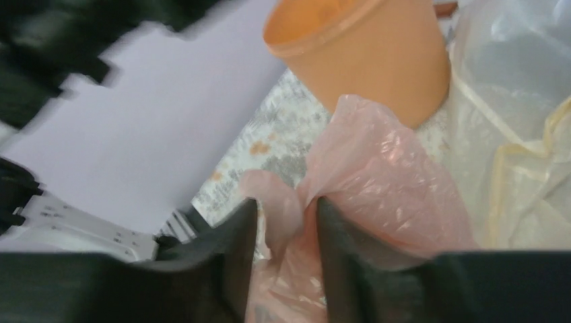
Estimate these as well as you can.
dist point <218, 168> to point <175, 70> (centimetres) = 28.7
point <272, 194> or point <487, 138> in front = point <272, 194>
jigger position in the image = no jigger visible
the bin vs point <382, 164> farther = bin
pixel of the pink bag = <383, 195>
